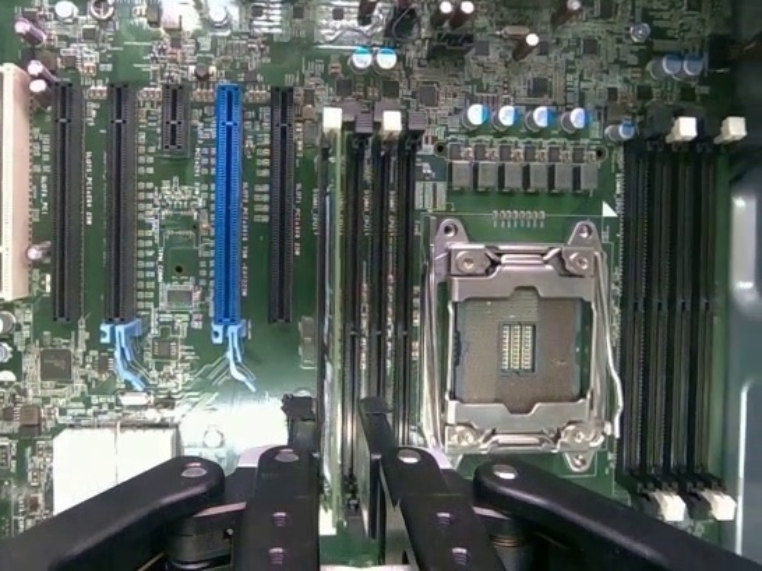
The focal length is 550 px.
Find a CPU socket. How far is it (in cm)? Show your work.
Pixel: (525, 372)
Opposite edges: (522, 243), (522, 451)
Apparent span = 451 - 243 = 208 px
Physical span ≈ 8.4 cm
Distance = focal length · physical span / apparent span = 550 · 8.4 / 208 = 22.2 cm
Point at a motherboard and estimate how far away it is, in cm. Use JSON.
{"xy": [221, 201], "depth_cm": 21.1}
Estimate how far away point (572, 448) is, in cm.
22.0
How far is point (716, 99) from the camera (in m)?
0.226
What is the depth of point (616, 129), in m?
0.218
